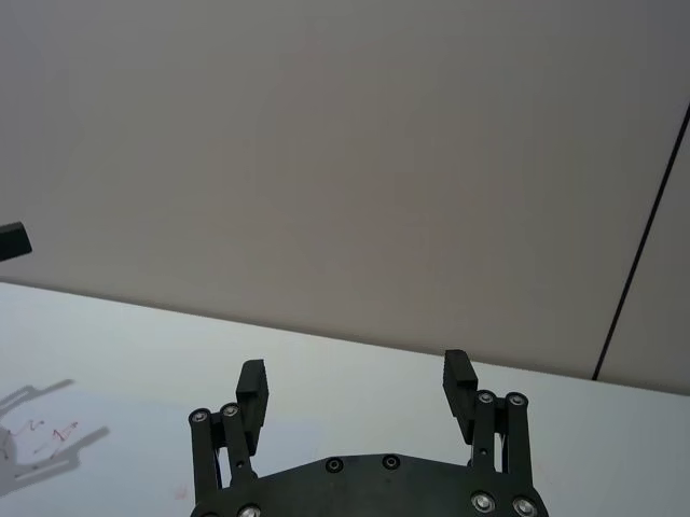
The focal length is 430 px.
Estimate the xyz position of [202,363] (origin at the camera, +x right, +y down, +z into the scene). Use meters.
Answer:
(-0.148, 0.107, 0.430)

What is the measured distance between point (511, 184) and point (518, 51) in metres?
0.12

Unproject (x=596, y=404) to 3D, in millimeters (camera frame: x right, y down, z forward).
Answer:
(247, 145, 416)

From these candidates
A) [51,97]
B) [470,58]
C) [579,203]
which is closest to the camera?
[470,58]

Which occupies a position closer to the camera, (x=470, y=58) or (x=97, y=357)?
(x=470, y=58)

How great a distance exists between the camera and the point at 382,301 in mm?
490

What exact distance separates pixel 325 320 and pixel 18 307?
36.6 centimetres

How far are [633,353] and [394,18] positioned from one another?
43.2 centimetres

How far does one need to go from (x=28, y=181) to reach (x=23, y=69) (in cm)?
12.7

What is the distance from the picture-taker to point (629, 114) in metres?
0.38

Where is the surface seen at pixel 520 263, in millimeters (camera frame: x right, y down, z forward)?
(184, 5, 449)

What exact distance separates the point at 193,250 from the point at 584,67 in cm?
44.6

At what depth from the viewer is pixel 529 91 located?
0.39 meters

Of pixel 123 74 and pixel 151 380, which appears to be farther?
pixel 123 74

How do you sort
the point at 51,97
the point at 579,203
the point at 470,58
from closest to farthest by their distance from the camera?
1. the point at 470,58
2. the point at 579,203
3. the point at 51,97

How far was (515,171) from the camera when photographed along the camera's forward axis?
1.367ft

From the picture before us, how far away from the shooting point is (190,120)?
1.467 ft

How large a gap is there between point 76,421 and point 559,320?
0.48 meters

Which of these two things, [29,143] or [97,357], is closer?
[97,357]

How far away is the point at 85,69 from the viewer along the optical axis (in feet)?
1.46

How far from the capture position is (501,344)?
486 millimetres

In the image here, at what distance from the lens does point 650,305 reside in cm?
44.1

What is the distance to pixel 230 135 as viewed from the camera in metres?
0.45
